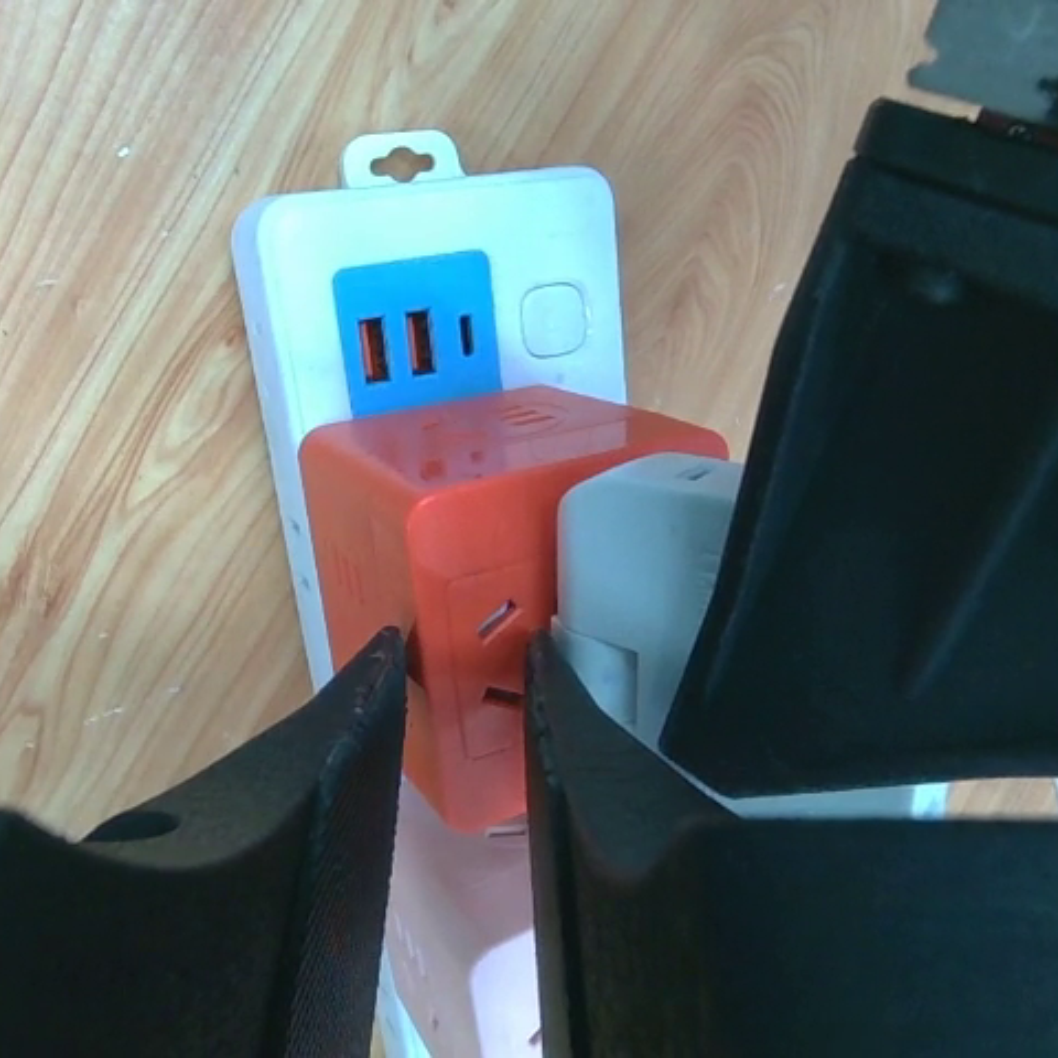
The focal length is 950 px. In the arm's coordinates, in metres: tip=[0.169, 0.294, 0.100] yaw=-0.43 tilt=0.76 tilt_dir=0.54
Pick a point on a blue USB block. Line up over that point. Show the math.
Blue USB block: at (415, 307)
Going straight down, the gripper lands at: (462, 647)
Error right in the picture ≈ 0.014 m, ignoring height (the point only appears left of the landing spot because of the viewpoint)
Error up in the picture ≈ 0.051 m
Picture right, in the arm's axes = (cos(yaw), sin(yaw)) = (cos(-0.43), sin(-0.43)) = (0.909, -0.417)
Picture up, in the arm's axes = (-sin(yaw), cos(yaw)) = (0.417, 0.909)
Move = error right · picture right + error up · picture up = 0.014 · (0.909, -0.417) + 0.051 · (0.417, 0.909) = (0.034, 0.041) m
Goal = tip + move = (0.169, 0.294) + (0.034, 0.041) = (0.203, 0.335) m
Length of the move = √(0.034² + 0.041²) = 0.053 m
Lined up to begin with (within 0.02 m)? 0.053 ≥ 0.02, so no
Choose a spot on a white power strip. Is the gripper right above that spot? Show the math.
White power strip: at (532, 214)
Going straight down, the gripper lands at: (462, 647)
Error right in the picture ≈ 0.039 m
Error up in the picture ≈ 0.068 m
Picture right, in the arm's axes = (cos(yaw), sin(yaw)) = (cos(-0.43), sin(-0.43)) = (0.909, -0.417)
Picture up, in the arm's axes = (-sin(yaw), cos(yaw)) = (0.417, 0.909)
Move = error right · picture right + error up · picture up = 0.039 · (0.909, -0.417) + 0.068 · (0.417, 0.909) = (0.064, 0.046) m
Goal = tip + move = (0.169, 0.294) + (0.064, 0.046) = (0.233, 0.340) m
Length of the move = √(0.064² + 0.046²) = 0.079 m
Lined up (within 0.02 m)? 0.079 ≥ 0.02, so no
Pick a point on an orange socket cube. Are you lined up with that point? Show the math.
Orange socket cube: at (435, 483)
Going straight down, the gripper lands at: (462, 647)
Error right in the picture ≈ -0.004 m
Error up in the picture ≈ 0.027 m
Picture right, in the arm's axes = (cos(yaw), sin(yaw)) = (cos(-0.43), sin(-0.43)) = (0.909, -0.417)
Picture up, in the arm's axes = (-sin(yaw), cos(yaw)) = (0.417, 0.909)
Move = error right · picture right + error up · picture up = -0.004 · (0.909, -0.417) + 0.027 · (0.417, 0.909) = (0.008, 0.026) m
Goal = tip + move = (0.169, 0.294) + (0.008, 0.026) = (0.177, 0.320) m
Length of the move = √(0.008² + 0.026²) = 0.027 m
Lined up (within 0.02 m)? 0.027 ≥ 0.02, so no
